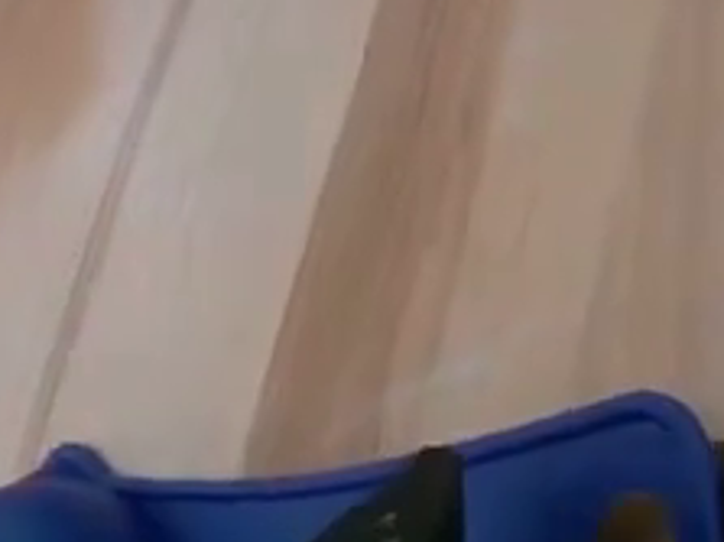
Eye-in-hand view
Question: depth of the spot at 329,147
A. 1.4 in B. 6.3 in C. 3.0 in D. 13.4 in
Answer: B. 6.3 in

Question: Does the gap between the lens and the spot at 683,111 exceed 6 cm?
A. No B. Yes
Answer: B. Yes

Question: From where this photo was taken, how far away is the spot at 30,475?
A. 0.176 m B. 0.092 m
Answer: A. 0.176 m

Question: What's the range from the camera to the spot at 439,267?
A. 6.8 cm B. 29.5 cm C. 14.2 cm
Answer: C. 14.2 cm

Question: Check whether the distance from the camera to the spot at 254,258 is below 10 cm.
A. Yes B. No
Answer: B. No

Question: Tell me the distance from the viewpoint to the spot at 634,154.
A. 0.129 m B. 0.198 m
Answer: A. 0.129 m

